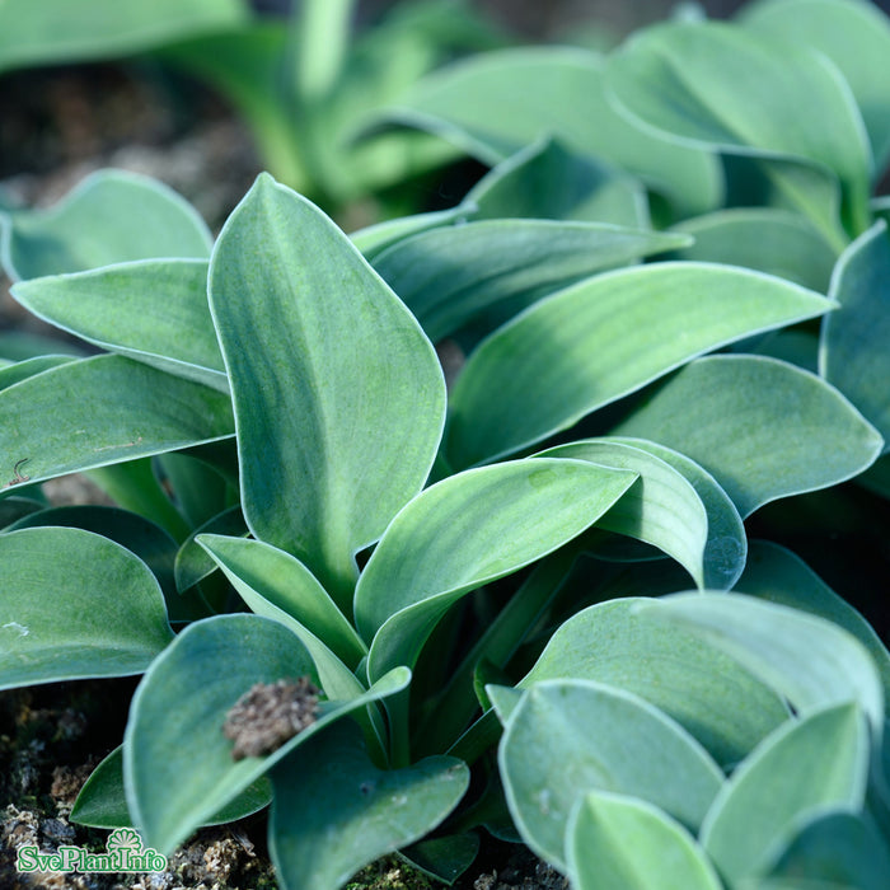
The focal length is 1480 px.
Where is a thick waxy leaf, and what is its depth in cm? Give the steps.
Position in the image: (321, 382)
Edges: (267, 176), (347, 599)
Apparent size = sqrt((347 - 267)^2 + (599 - 176)^2) = 430 px
Actual size: about 6.5 cm
Depth = focal length * actual size / apparent size = 1480 * 6.5 / 430 = 22.4 cm
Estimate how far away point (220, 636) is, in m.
0.203
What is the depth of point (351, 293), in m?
0.220
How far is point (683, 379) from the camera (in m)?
0.248
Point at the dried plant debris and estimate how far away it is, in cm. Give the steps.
Position in the image: (270, 716)
Edges: (233, 740), (315, 687)
Apparent size = sqrt((315 - 233)^2 + (740 - 687)^2) = 98 px
Actual size: about 1.3 cm
Depth = focal length * actual size / apparent size = 1480 * 1.3 / 98 = 19.6 cm
